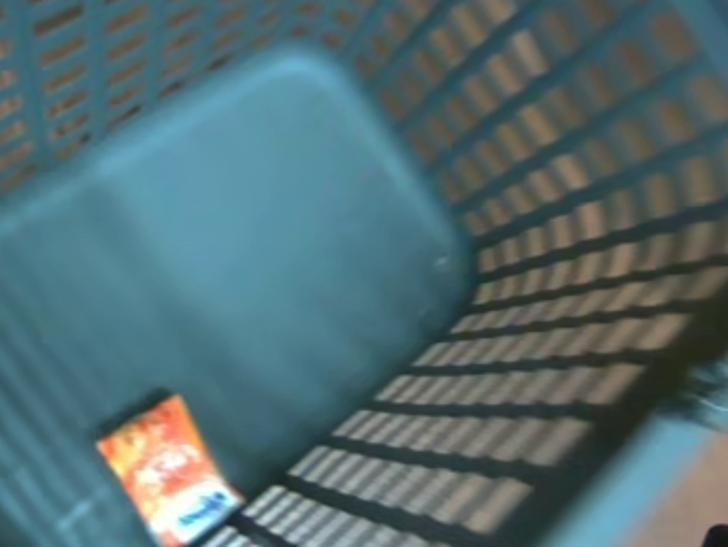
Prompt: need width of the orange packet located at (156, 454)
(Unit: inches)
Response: Around 1.9 in

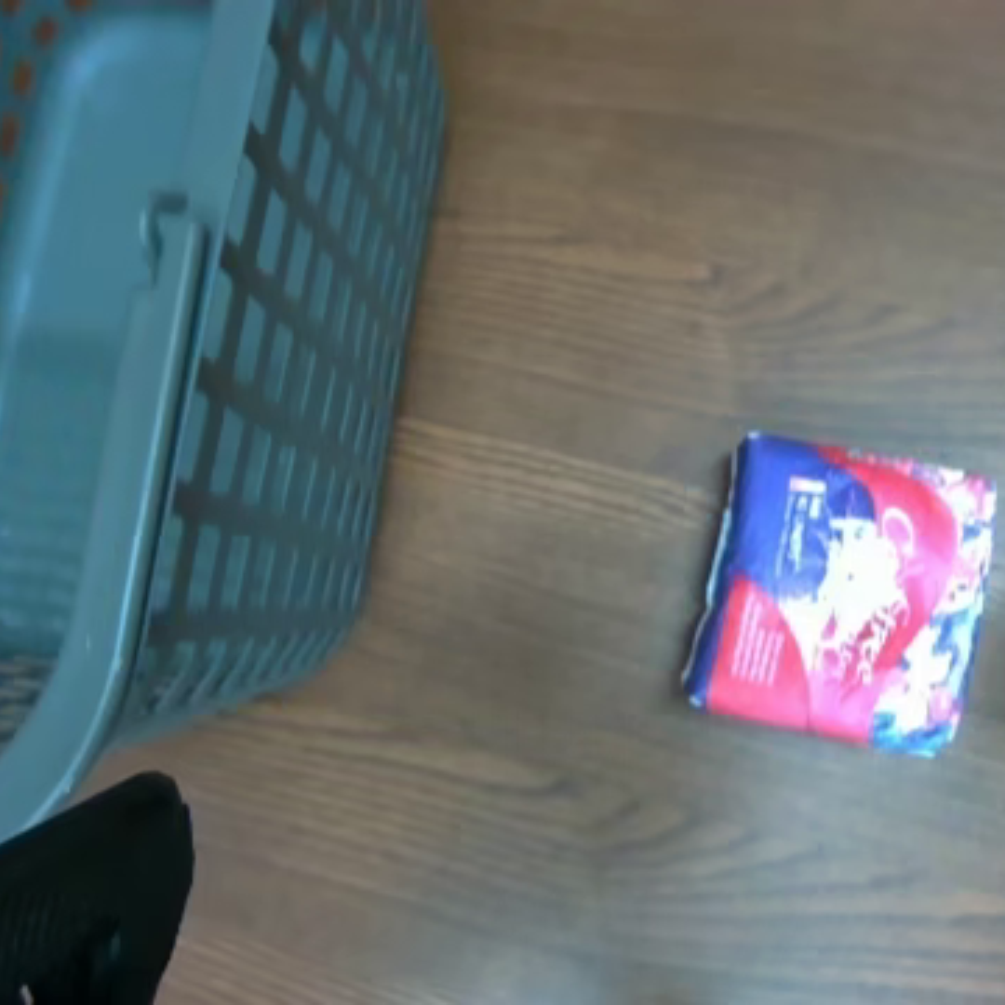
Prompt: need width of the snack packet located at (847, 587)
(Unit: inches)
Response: Around 4.8 in

